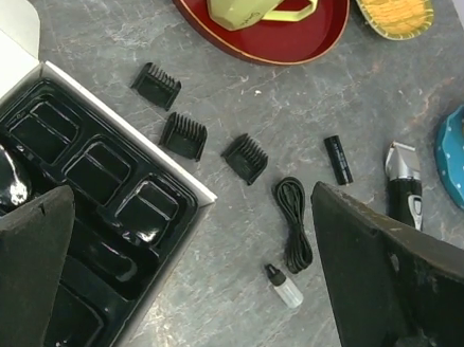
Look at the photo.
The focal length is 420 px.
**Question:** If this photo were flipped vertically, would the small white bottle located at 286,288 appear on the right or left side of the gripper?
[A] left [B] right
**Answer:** [B] right

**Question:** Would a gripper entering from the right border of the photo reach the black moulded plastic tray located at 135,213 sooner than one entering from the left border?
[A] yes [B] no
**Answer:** [B] no

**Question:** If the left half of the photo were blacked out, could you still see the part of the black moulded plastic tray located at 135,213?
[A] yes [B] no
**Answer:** [B] no

